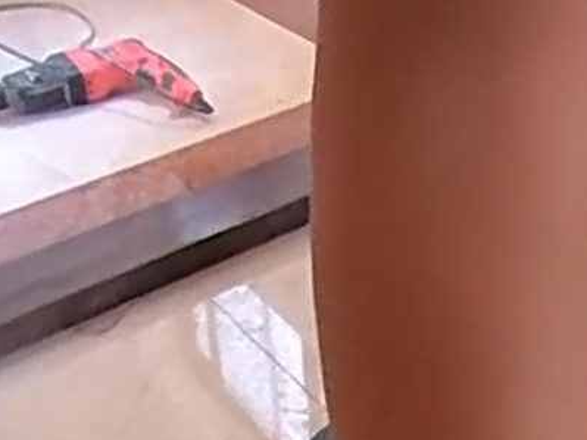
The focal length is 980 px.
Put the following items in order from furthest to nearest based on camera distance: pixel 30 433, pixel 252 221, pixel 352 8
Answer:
1. pixel 252 221
2. pixel 30 433
3. pixel 352 8

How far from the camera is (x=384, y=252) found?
0.299 meters

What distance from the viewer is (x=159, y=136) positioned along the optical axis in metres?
1.640

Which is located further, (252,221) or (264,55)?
(264,55)

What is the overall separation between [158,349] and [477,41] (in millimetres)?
943

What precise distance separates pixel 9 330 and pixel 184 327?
0.210m

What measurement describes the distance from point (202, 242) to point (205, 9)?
2.231 feet

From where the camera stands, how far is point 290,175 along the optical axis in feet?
4.695

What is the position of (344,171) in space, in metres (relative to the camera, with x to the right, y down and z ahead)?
(0.015, -0.015, 0.306)

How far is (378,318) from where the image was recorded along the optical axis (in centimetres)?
30.6

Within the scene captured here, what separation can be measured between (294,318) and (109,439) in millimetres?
303

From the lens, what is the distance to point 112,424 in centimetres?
106.9

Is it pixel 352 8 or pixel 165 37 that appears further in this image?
pixel 165 37

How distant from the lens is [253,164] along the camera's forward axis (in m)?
1.443

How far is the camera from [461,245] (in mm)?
295

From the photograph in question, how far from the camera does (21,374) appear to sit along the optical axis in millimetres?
1126

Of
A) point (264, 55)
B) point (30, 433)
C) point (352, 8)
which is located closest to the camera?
point (352, 8)

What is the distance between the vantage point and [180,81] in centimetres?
162.0

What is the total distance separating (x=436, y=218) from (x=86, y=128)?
54.54 inches

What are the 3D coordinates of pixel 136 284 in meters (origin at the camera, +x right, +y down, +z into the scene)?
(-0.203, 0.084, 1.248)

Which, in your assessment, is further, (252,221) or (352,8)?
(252,221)

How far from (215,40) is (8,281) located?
68.6 cm

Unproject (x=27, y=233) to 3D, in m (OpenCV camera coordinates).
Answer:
(-0.383, 0.020, 1.397)
